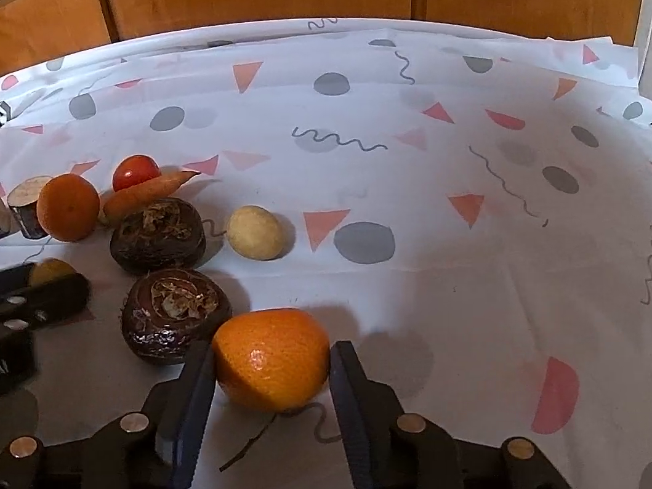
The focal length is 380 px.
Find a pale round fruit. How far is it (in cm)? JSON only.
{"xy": [253, 232], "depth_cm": 17.0}
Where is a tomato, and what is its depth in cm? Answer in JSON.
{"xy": [133, 171], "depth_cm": 21.0}
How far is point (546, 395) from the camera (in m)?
0.113
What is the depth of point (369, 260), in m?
0.172
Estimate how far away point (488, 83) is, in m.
0.265
